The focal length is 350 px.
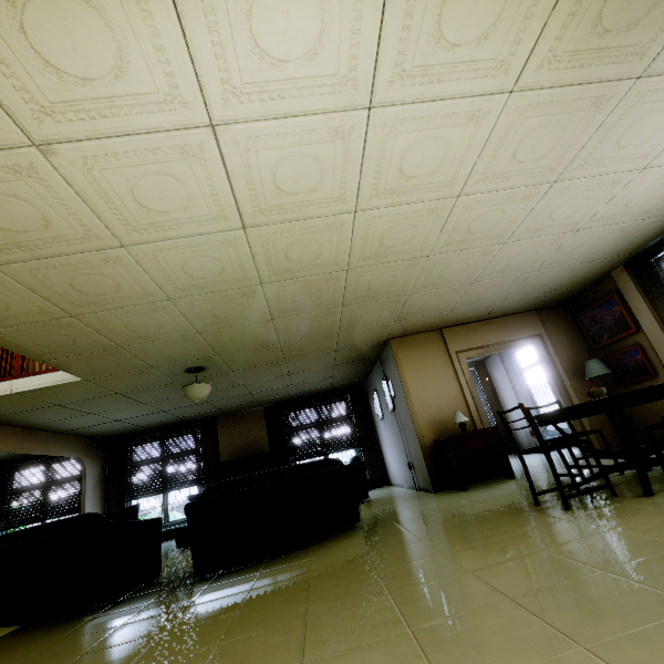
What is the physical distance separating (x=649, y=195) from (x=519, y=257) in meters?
1.45

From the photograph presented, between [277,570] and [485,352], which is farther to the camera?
[485,352]

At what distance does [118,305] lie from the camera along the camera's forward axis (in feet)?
12.4

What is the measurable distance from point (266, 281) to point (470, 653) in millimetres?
3405

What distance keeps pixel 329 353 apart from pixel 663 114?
5.43 m

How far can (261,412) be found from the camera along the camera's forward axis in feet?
33.2

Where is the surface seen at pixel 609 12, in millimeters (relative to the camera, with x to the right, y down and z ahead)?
(1620, -1868, 2009)

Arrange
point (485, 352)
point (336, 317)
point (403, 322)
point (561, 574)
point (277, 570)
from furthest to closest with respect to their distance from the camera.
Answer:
point (485, 352) → point (403, 322) → point (336, 317) → point (277, 570) → point (561, 574)

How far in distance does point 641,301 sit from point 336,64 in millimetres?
6322

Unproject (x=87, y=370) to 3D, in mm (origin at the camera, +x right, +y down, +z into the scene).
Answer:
(-3525, 542, 5180)

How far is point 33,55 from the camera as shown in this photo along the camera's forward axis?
65.2 inches

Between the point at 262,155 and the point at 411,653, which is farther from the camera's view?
the point at 262,155

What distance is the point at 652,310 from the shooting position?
5567mm

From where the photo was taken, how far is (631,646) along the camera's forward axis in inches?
46.3

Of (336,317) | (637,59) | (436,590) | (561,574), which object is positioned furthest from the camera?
(336,317)

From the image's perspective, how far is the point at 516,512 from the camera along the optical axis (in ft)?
10.9

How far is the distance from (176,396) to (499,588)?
693 cm

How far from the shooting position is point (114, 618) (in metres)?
3.08

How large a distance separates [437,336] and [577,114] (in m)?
4.64

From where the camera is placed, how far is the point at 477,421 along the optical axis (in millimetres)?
6344

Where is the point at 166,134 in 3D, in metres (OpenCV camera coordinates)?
(-1.00, -1.20, 2.14)

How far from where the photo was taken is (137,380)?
6.01 m

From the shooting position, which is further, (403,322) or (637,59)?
(403,322)
